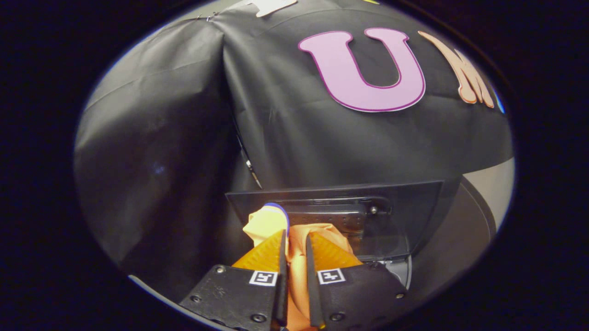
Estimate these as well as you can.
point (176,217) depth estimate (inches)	8
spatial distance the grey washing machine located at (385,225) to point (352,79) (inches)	Not in view
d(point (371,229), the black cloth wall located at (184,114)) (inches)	17
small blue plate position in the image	Can't see any small blue plate
